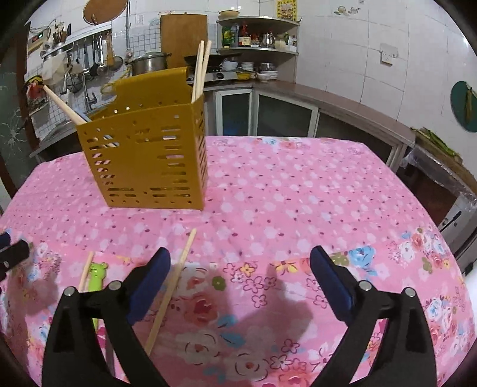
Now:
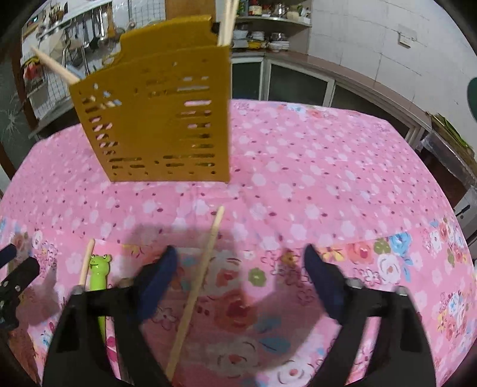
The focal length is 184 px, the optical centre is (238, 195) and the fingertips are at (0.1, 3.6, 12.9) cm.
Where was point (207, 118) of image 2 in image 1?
[182, 160]
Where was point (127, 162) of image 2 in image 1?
[122, 192]
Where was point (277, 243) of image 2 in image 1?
[237, 257]
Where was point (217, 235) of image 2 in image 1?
[189, 250]
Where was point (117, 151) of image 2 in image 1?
[113, 182]
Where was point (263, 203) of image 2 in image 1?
[228, 226]
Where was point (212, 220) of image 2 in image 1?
[186, 239]
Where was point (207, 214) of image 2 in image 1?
[183, 234]
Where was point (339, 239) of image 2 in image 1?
[294, 255]
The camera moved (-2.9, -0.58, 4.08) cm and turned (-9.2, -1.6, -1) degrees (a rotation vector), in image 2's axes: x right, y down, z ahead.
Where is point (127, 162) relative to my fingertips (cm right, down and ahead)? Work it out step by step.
In image 1: (122, 192)
Lens distortion: too large to triangulate
Estimated depth ≈ 16.6 cm
Right of the camera ≈ -11.8 cm
Down from the camera ≈ -3.5 cm
Offset = (right, down, depth) − fingertips = (-11.8, -3.5, 16.6) − (0.1, 3.6, 12.9) = (-11.9, -7.1, 3.7) cm
Would the fingertips close on that exact spot? no
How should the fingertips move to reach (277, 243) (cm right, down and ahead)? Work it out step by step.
In image 1: (237, 257)
Lens distortion: small
Corrected for the turn = (237, 257) rotated by (9.2, 1.6, 1) degrees = (241, 226)
Parallax in x = 241 − 277 = -36 px
Pixels from centre = 241 − 238 = 3 px
Depth = (focal length × move right − pixels from centre × move ahead) ÷ parallax = (184 × (-2.9) − 3 × 4.08) ÷ (-36) = (-533.6 − 12.24) ÷ (-36) = -545.84 ÷ (-36) = 15.2 cm
Right of the camera ≈ 3.3 cm
Down from the camera ≈ 4.1 cm
Offset = (right, down, depth) − fingertips = (3.3, 4.1, 15.2) − (0.1, 3.6, 12.9) = (3.2, 0.5, 2.3) cm
Would the fingertips close on that exact spot? no
